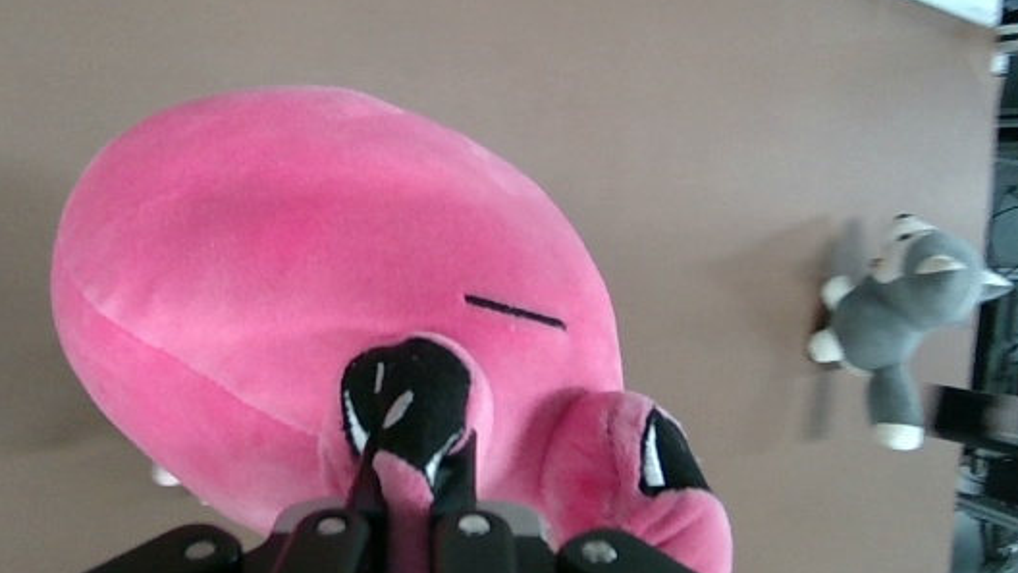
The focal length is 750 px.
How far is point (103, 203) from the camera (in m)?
0.186
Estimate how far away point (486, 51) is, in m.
0.658
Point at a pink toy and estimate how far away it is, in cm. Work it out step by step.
Pixel: (299, 271)
Endpoints: (185, 484), (595, 268)
Apparent size = sqrt((595 - 185)**2 + (484 - 268)**2) = 463 px
Actual size ~ 11.4 cm
Depth = focal length * actual size / apparent size = 750 * 11.4 / 463 = 18.5 cm
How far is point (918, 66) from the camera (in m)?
1.025
